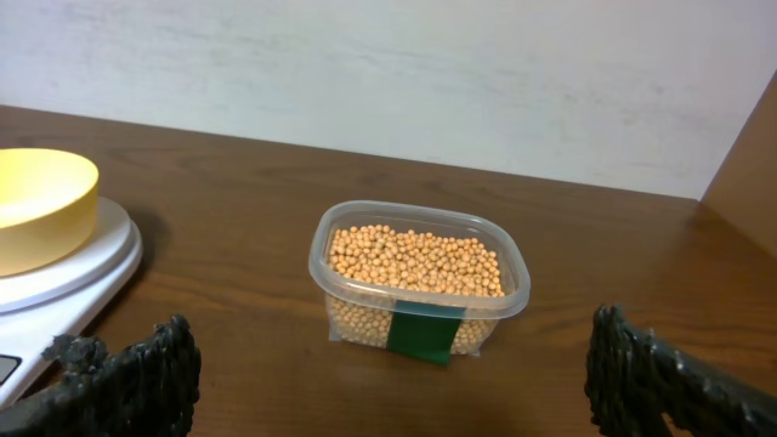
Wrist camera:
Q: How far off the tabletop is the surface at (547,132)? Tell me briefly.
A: Its height is 8.0 centimetres.
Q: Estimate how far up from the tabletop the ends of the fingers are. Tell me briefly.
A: I'd estimate 16.6 centimetres.
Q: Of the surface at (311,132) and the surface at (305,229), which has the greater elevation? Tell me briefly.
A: It's the surface at (311,132).
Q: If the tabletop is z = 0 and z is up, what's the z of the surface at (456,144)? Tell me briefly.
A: It's 4.1 centimetres up.
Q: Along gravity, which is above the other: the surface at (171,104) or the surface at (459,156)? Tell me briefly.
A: The surface at (171,104) is higher.
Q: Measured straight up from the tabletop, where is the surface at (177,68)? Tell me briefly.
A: It's 9.6 centimetres up.
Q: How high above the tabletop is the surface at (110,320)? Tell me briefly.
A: It's 0.0 centimetres up.
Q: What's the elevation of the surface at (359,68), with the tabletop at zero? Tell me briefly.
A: Its height is 13.1 centimetres.
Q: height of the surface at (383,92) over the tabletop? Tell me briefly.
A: Its height is 10.3 centimetres.
